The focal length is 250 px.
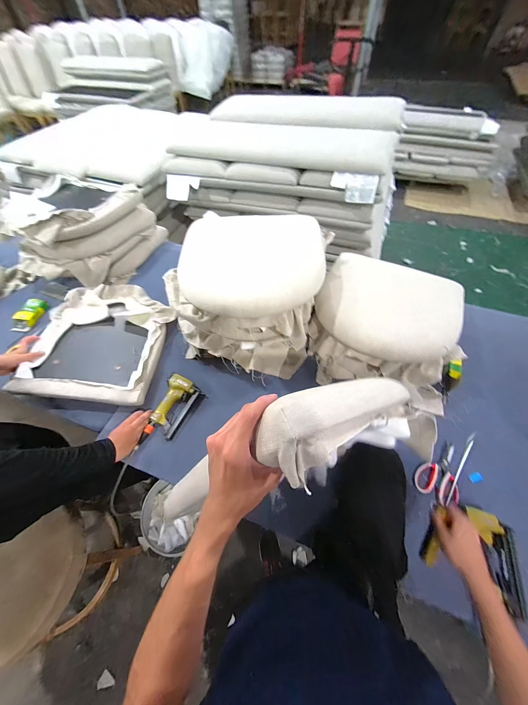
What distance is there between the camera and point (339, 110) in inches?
61.50

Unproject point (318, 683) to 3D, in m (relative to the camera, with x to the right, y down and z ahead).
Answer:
(0.093, 0.568, 0.429)

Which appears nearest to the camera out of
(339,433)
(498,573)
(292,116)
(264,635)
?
(339,433)

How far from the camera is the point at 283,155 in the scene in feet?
4.106

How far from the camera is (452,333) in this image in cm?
73.6

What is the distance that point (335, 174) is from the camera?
46.81 inches

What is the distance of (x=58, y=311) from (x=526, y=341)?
181.3 centimetres

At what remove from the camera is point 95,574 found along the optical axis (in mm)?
1230

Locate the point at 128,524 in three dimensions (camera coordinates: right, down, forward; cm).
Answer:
(-71.4, 90.6, 131.8)

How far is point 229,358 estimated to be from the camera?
32.67 inches

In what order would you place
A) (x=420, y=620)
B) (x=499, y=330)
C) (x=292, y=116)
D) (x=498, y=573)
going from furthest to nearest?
(x=292, y=116)
(x=420, y=620)
(x=499, y=330)
(x=498, y=573)

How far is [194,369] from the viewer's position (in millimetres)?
937

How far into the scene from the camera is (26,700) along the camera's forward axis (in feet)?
3.403

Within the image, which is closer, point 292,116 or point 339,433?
point 339,433

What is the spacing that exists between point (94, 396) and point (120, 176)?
1583 millimetres

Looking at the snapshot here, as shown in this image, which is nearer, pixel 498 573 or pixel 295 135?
pixel 498 573

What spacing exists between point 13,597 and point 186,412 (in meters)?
0.731

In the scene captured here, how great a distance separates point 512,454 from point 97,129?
2.791 meters

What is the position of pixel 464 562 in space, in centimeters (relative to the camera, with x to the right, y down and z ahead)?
(37.0, 38.5, 45.9)

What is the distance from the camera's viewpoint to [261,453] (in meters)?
0.271

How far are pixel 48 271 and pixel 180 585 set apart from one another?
131.5cm

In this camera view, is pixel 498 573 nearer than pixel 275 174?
Yes

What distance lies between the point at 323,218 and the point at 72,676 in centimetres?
244.0
